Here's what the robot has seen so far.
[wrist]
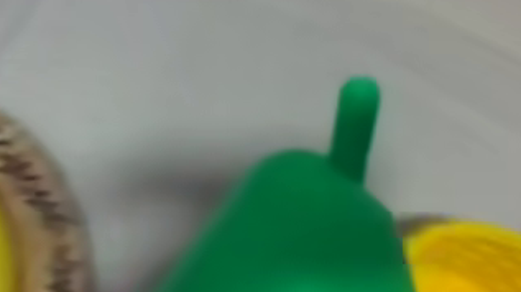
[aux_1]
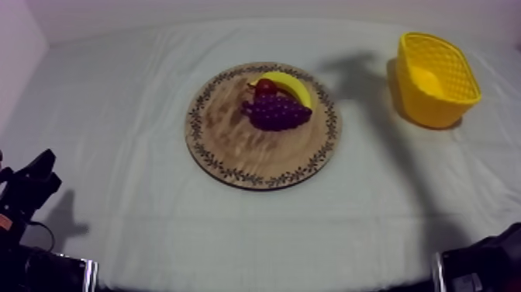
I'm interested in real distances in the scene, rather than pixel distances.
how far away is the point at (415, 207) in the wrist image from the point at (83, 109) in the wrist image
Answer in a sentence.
The point at (83, 109) in the wrist image and the point at (415, 207) in the wrist image sit about 25.1 centimeters from each other.

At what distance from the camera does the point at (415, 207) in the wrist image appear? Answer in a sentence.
The point at (415, 207) in the wrist image is at a depth of 45.6 centimeters.

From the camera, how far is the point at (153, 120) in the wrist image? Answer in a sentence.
Looking through the camera, the point at (153, 120) in the wrist image is about 45.2 centimeters away.

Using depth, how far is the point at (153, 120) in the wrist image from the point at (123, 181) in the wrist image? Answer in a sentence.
From the point at (153, 120) in the wrist image to the point at (123, 181) in the wrist image it is 4.8 centimeters.

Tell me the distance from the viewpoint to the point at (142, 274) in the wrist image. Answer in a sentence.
The camera is separated from the point at (142, 274) in the wrist image by 42.2 centimeters.

